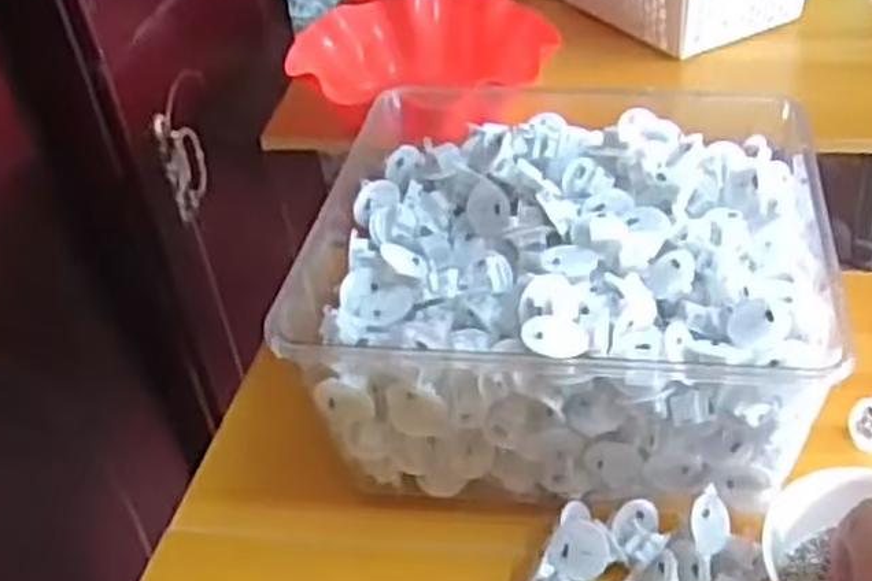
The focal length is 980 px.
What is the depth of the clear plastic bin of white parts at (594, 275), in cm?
62.6
